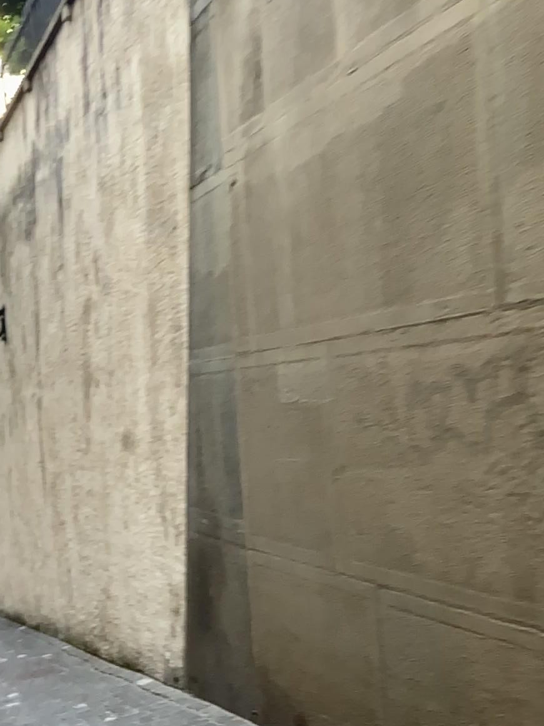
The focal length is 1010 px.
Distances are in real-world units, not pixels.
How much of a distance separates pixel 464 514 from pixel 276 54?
6.70 feet

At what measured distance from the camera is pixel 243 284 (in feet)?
15.0

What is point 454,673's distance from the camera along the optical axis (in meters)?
3.18

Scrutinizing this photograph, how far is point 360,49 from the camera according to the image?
138 inches

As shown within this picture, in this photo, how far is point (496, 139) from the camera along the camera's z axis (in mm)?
2876

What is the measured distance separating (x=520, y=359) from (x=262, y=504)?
1.95 metres

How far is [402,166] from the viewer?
329cm

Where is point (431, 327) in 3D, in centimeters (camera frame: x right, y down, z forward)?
(50, -11, 321)

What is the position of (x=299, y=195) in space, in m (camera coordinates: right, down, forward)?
(0.10, -0.64, 3.96)

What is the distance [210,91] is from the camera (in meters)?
4.82

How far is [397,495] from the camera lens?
3432 millimetres

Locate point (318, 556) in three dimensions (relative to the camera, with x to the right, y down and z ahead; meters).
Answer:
(0.19, 0.77, 3.99)

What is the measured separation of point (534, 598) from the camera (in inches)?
111

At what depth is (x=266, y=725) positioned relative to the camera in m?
4.62
